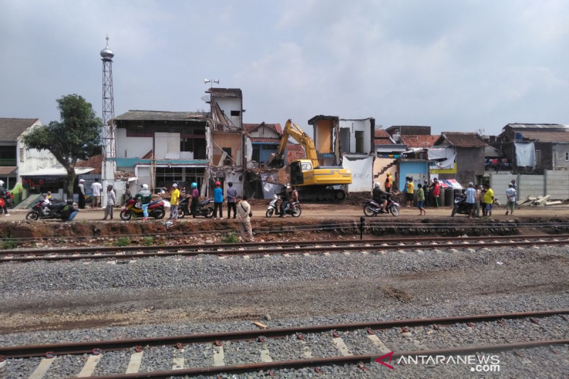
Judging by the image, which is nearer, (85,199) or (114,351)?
(114,351)

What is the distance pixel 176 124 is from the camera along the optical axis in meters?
30.0

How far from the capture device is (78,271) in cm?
895

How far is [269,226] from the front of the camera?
15.5m

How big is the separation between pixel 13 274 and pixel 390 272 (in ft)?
27.3

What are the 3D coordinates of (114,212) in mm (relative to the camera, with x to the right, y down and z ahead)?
(-8585, 1134, 20516)

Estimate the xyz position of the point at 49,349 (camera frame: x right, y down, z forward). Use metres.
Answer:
(-2.91, 1.98, 5.04)

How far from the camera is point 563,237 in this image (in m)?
13.4

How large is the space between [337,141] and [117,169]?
1634 centimetres

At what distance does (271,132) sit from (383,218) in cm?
2847

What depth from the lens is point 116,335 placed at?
5.68 meters

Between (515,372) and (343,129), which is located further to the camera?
(343,129)

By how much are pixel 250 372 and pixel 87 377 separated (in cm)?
175

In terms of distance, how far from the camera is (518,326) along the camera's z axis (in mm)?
6047

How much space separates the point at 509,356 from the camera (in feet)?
16.8

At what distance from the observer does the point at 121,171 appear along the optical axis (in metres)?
27.3

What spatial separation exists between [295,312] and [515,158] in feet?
116

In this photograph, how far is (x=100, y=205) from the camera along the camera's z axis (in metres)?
23.5

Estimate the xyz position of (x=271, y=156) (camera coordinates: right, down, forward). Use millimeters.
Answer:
(-1080, -2770, 33750)

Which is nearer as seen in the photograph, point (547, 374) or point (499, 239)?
point (547, 374)

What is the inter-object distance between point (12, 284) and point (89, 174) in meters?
26.7

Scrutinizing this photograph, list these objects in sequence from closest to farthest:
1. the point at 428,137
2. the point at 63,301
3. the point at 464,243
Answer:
the point at 63,301
the point at 464,243
the point at 428,137

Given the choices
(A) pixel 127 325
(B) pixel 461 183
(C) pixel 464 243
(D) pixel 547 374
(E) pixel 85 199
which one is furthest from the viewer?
(B) pixel 461 183
